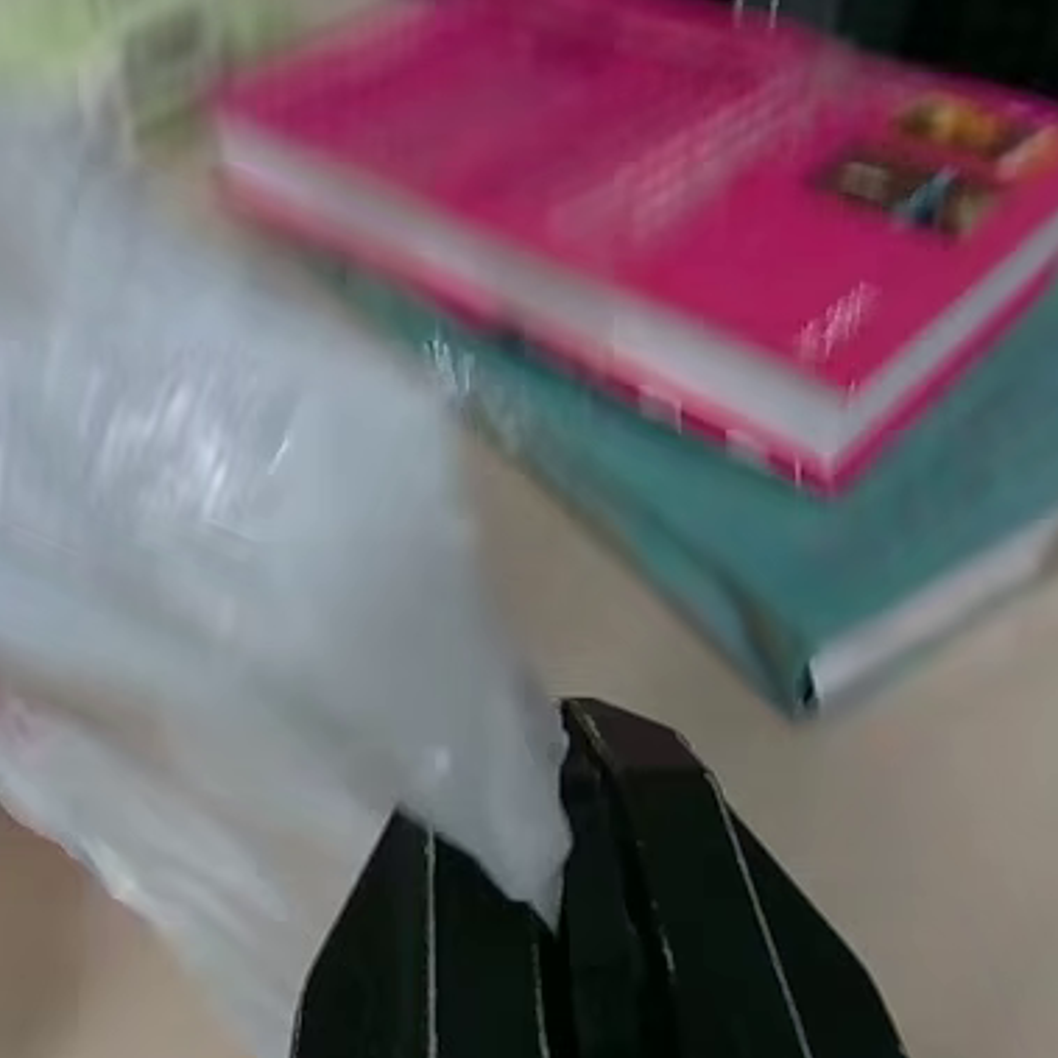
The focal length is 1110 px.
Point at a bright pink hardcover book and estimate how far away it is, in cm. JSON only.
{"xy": [760, 227], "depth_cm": 28.0}
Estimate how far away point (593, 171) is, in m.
0.31
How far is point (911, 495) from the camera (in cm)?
25.7
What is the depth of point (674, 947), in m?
0.06
